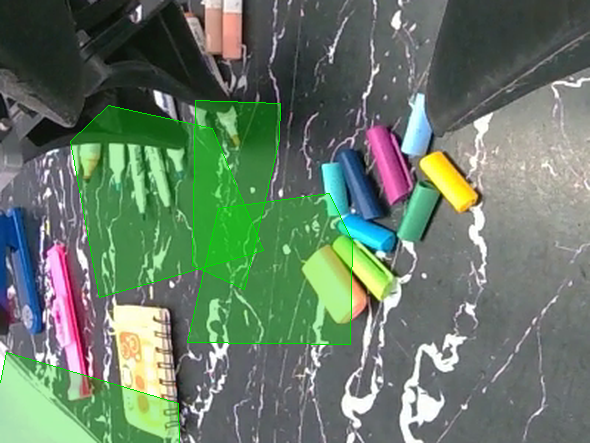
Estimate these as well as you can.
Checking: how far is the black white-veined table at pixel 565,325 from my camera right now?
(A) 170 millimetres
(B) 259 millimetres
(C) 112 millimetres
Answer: B
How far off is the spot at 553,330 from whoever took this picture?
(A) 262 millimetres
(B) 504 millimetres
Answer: A
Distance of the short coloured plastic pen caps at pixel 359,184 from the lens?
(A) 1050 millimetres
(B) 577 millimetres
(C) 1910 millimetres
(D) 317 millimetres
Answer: D
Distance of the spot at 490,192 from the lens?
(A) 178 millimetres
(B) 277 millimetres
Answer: B
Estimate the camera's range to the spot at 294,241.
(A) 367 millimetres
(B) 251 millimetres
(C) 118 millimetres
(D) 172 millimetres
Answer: A
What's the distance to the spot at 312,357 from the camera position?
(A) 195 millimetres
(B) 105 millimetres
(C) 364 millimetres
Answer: C
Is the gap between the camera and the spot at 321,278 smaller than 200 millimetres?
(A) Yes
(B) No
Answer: B
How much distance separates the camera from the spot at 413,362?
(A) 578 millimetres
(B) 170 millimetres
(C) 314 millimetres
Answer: C
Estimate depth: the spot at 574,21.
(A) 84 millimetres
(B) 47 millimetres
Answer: A
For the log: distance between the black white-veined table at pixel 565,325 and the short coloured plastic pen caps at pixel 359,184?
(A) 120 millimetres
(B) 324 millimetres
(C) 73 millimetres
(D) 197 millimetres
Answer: A
